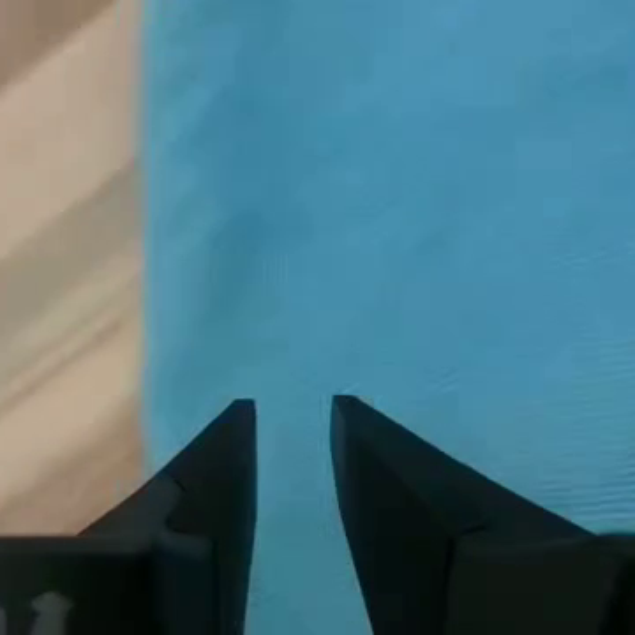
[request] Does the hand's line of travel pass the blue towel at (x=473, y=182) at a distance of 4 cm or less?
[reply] No
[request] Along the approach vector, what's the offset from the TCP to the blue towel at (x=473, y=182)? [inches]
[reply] About 2.0 in.
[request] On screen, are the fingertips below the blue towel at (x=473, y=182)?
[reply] Yes.
